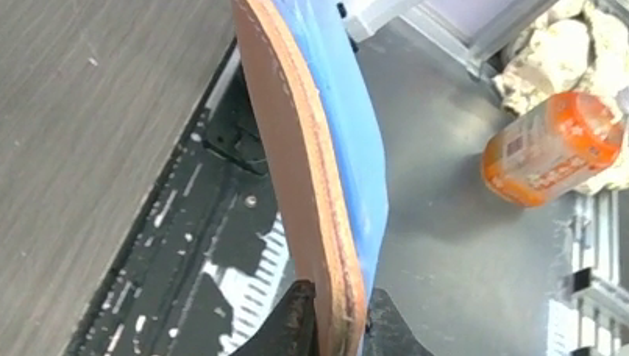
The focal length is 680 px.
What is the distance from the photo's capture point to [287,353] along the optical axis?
10.0 centimetres

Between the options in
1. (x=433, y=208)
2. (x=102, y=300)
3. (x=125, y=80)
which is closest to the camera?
(x=102, y=300)

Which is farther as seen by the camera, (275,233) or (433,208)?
(433,208)

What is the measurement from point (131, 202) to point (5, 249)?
10.5 cm

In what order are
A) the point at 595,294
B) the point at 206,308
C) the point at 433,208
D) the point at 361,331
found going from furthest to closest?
the point at 595,294 > the point at 433,208 > the point at 206,308 > the point at 361,331

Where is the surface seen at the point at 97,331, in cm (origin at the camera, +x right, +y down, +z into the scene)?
(-16.0, 11.4, 49.9)

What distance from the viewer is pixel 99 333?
19.65 inches

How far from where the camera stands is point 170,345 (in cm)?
52.2

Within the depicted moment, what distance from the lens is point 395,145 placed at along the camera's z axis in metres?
0.771

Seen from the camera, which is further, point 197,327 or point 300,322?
point 197,327

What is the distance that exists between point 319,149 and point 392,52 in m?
0.752

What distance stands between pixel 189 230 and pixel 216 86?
161 mm

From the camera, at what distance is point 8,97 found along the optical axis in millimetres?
548

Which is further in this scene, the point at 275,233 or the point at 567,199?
the point at 567,199

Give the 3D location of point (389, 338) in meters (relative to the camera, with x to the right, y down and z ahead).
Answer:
(0.012, 0.025, 0.105)

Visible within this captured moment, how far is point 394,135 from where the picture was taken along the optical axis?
0.776 metres

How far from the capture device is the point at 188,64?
2.178 ft

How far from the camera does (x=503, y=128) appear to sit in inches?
32.32

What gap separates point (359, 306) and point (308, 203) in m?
0.021

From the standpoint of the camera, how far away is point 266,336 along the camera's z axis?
10.7 centimetres

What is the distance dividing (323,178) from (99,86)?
524 millimetres

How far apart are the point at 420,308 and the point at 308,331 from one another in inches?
22.85

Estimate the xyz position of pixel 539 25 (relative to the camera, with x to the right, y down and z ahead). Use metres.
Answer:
(0.304, -0.205, 0.908)
